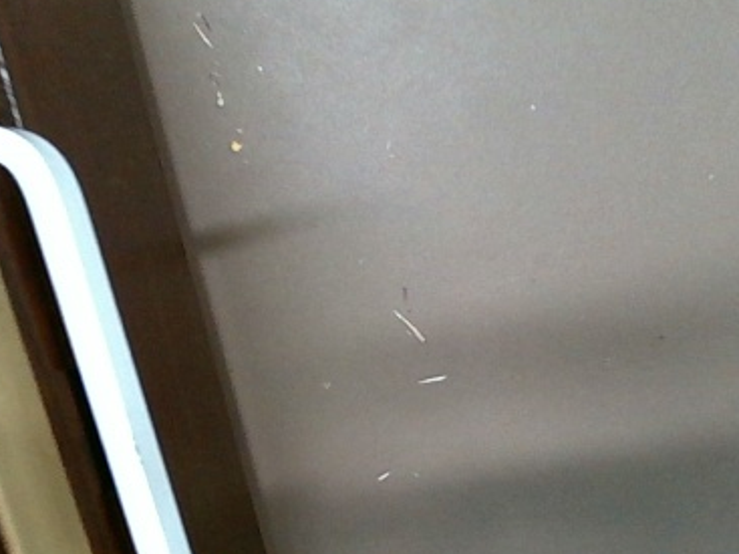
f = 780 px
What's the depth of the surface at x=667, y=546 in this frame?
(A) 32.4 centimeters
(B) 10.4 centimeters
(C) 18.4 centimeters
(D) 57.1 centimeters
A

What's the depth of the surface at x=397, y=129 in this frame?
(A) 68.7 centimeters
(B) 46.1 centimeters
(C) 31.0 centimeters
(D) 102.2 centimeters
C

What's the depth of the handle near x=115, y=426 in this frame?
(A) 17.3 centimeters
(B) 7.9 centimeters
A

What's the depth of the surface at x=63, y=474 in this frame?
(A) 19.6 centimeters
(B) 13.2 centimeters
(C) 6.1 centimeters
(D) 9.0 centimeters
A

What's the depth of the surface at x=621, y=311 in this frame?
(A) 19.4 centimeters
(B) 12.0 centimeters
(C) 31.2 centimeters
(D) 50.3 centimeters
C

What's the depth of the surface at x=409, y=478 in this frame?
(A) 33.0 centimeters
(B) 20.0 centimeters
A

